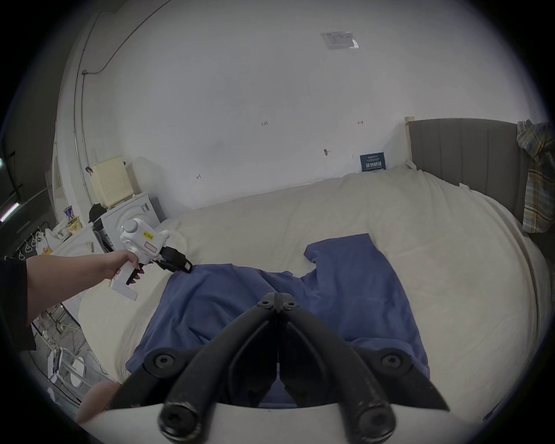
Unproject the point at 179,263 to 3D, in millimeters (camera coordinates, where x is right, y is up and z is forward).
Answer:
(-265, -112, 389)

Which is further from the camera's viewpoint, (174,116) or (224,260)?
(174,116)

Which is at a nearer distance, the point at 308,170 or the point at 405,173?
the point at 405,173

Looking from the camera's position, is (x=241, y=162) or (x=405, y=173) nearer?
(x=405, y=173)

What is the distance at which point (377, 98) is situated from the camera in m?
0.723

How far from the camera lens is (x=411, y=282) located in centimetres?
22.1

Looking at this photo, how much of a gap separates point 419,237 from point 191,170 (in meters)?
1.459

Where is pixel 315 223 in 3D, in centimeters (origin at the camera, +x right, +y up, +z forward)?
(12.2, -0.4, 51.6)

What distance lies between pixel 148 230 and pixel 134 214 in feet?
3.796

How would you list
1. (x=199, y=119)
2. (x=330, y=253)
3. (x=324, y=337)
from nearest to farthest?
1. (x=324, y=337)
2. (x=330, y=253)
3. (x=199, y=119)

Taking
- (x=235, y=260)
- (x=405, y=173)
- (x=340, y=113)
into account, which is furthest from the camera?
(x=340, y=113)

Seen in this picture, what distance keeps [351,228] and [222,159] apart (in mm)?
1034

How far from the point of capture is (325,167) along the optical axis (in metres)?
1.017

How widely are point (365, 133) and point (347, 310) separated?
3.458 ft

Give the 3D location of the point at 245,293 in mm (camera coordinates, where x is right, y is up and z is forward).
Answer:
(-63, -144, 308)

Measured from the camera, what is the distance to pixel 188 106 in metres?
0.950

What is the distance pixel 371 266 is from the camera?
0.278 metres

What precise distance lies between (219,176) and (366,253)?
3.779 feet

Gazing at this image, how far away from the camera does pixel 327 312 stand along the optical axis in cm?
23.4

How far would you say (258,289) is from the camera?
1.012 ft

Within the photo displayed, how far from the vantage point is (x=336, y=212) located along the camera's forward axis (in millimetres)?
536

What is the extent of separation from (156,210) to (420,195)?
2.084 metres

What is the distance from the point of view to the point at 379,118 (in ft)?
2.577
